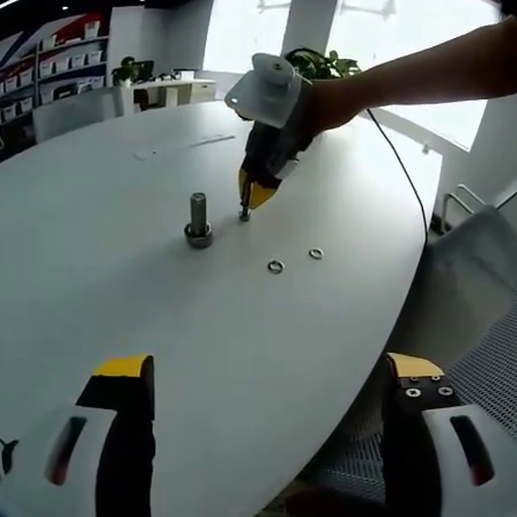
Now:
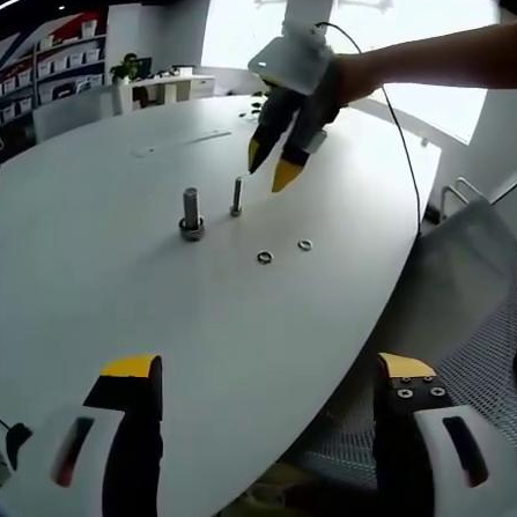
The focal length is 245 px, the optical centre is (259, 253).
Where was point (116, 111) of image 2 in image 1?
[117, 113]
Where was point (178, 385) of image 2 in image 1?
[187, 403]
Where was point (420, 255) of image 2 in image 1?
[428, 264]
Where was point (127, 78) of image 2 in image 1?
[129, 80]
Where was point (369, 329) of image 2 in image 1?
[383, 340]
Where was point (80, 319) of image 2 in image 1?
[78, 330]
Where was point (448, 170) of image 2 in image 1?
[449, 177]
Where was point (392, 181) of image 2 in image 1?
[397, 188]
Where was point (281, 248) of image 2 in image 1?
[292, 256]
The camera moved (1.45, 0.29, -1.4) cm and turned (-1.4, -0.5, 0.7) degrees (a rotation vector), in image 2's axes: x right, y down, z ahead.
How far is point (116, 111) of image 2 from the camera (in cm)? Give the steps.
In image 1: (117, 113)
Lens distortion: too large to triangulate
Depth by eye ≈ 77.7 cm
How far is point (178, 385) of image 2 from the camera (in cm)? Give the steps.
In image 1: (187, 403)
Lens distortion: too large to triangulate
Depth by eye ≈ 18.0 cm
